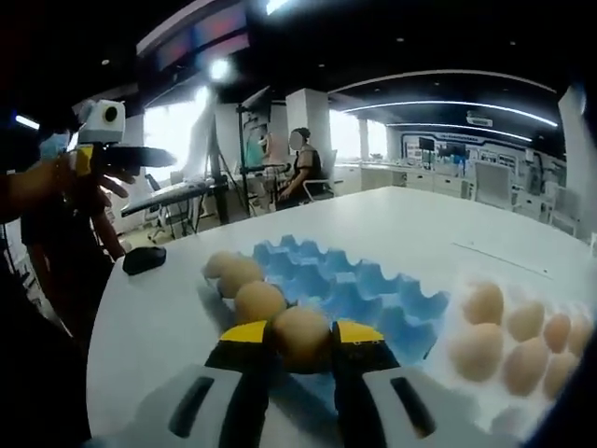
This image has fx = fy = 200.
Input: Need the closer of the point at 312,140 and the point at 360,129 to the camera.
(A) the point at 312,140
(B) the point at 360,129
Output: A
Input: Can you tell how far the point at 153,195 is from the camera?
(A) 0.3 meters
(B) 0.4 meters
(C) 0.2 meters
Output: B
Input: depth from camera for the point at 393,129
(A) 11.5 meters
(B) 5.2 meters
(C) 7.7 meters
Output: B
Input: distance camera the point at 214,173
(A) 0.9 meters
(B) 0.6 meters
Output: B
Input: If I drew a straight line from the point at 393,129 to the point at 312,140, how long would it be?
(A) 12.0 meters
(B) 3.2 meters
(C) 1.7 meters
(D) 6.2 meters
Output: B
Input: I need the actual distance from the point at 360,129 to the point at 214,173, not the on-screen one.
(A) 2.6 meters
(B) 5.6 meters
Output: B
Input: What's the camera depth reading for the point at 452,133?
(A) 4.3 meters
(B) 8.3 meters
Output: A
